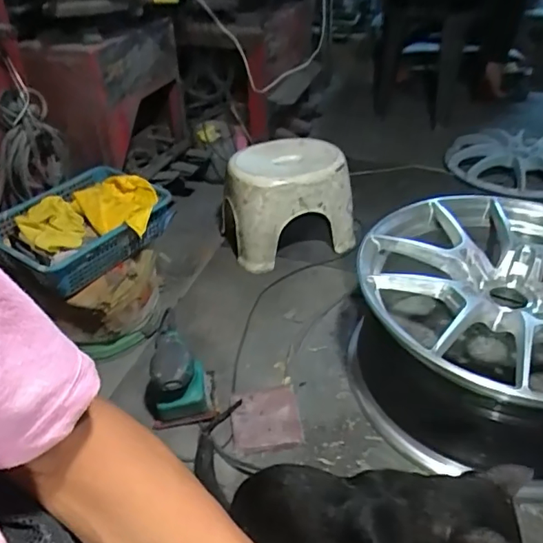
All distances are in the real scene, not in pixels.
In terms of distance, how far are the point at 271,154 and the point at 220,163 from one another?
0.35m

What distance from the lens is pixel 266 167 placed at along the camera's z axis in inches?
51.43

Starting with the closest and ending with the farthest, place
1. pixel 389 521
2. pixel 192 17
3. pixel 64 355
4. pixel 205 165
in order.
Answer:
1. pixel 64 355
2. pixel 389 521
3. pixel 192 17
4. pixel 205 165

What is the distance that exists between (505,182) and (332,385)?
3.166ft

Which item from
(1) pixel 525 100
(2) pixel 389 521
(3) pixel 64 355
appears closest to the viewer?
(3) pixel 64 355

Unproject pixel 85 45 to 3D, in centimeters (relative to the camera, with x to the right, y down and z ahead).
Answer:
(-41.8, -51.0, 115.0)

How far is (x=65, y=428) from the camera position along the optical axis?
29.9 centimetres

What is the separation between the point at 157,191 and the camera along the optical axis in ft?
3.48

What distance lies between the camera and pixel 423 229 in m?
1.04

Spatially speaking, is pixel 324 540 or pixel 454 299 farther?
pixel 454 299

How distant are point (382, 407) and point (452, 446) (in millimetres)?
141

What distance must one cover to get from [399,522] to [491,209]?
2.361 feet

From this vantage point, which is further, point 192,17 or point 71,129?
point 192,17

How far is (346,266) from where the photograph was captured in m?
1.27

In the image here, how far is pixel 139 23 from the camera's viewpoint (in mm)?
1243

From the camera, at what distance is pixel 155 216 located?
39.93 inches

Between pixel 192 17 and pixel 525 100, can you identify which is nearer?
pixel 192 17

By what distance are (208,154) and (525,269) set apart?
1.03m

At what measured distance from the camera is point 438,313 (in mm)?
1113

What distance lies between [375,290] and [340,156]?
0.47 metres

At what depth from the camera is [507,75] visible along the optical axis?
7.396ft

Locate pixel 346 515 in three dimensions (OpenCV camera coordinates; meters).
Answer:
(0.080, 0.260, 0.543)

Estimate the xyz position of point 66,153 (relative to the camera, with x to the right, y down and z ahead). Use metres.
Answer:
(-0.445, -0.256, 1.108)
